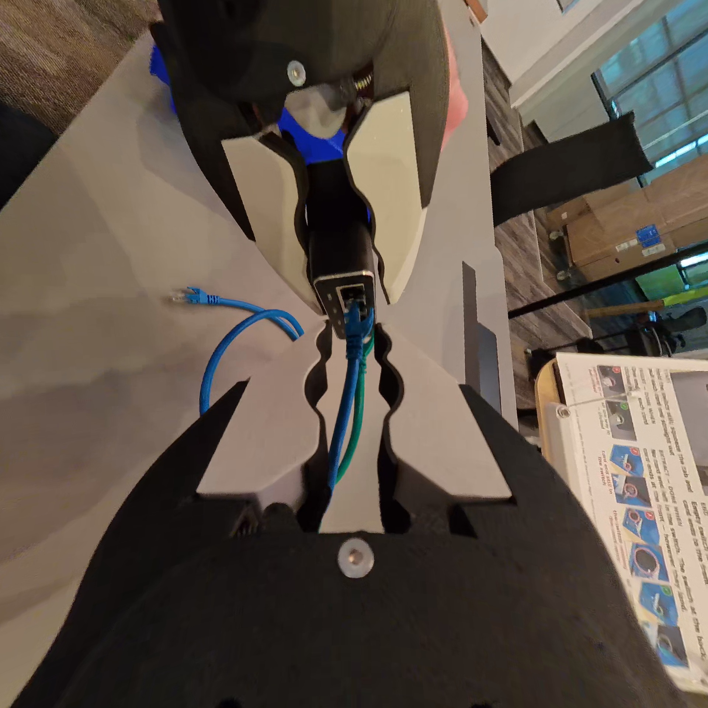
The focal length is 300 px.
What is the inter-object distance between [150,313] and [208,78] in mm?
211

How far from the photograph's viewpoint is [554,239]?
142.49 inches

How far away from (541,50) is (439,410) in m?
5.87

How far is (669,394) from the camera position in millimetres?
316

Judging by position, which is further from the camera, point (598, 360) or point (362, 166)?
point (598, 360)

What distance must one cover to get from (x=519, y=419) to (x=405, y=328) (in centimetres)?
200.3

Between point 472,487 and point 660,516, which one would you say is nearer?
point 472,487

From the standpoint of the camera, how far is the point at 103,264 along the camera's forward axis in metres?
0.25

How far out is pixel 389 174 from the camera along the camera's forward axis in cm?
11.9

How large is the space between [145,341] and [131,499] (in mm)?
233

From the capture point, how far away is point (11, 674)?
170 mm

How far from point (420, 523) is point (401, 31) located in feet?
0.45

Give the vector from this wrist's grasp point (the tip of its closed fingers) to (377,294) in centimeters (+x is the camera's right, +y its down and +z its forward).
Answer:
(3.4, -7.4, 28.8)

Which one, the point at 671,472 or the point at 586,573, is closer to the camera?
the point at 586,573

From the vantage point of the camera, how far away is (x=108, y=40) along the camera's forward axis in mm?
984

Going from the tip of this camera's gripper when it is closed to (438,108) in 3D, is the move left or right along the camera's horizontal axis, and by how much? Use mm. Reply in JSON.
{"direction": "right", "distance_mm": 29}

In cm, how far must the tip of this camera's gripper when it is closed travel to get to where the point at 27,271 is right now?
25.1

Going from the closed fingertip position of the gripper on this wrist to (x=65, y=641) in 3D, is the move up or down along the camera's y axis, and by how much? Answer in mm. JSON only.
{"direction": "down", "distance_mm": 57}

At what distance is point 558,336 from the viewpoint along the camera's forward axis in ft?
9.83

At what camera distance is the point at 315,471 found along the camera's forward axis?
71 mm

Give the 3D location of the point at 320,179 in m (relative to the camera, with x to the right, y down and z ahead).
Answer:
(-0.016, -0.084, 0.142)

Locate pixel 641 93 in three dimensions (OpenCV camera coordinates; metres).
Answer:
(3.910, -3.544, 4.040)

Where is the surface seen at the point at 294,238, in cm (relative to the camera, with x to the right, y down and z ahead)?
(-2.8, -5.4, 13.8)

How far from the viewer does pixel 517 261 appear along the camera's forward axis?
279.8 cm

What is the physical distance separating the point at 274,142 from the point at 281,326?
22.5 centimetres

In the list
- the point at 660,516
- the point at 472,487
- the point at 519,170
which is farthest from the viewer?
the point at 519,170

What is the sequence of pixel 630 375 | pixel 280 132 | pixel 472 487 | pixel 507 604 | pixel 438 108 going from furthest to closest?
pixel 630 375
pixel 280 132
pixel 438 108
pixel 472 487
pixel 507 604
